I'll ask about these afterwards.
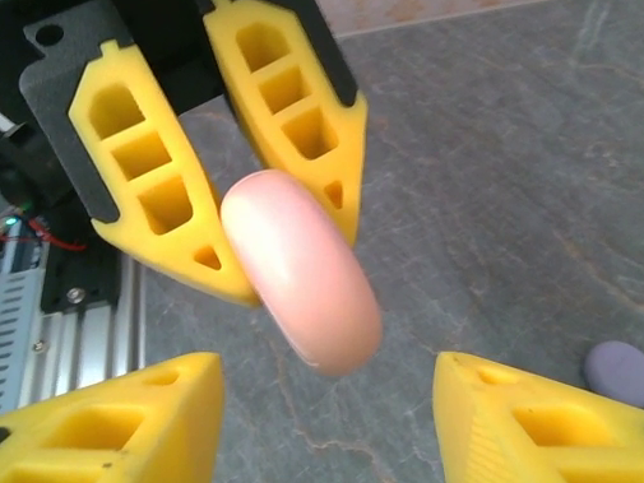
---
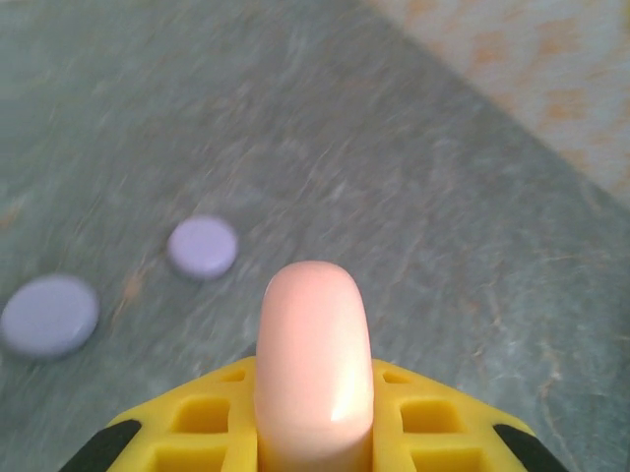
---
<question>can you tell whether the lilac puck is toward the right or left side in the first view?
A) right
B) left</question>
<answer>A)</answer>
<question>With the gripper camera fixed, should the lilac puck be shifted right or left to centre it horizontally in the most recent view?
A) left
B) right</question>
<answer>B)</answer>
